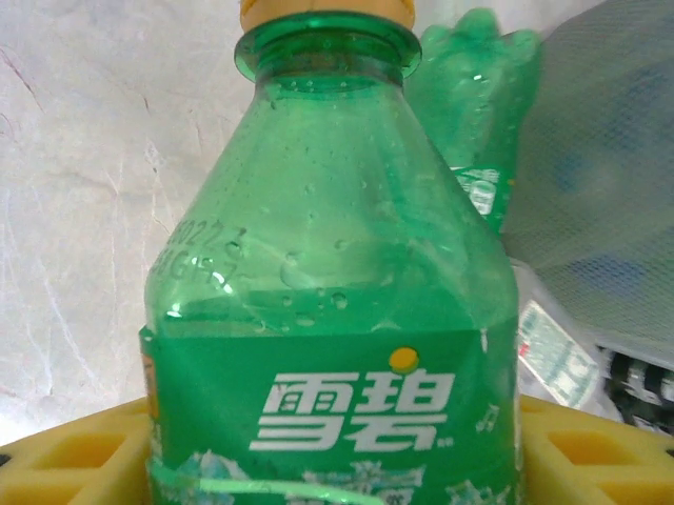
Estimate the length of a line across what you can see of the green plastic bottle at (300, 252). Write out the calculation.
True size ≈ 5.6 cm
Edge pixels: (161, 252), (504, 252)
Size in pixels = 504 − 161 = 343 px
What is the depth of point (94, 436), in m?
0.069
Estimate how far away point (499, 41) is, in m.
0.185
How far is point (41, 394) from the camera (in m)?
0.167
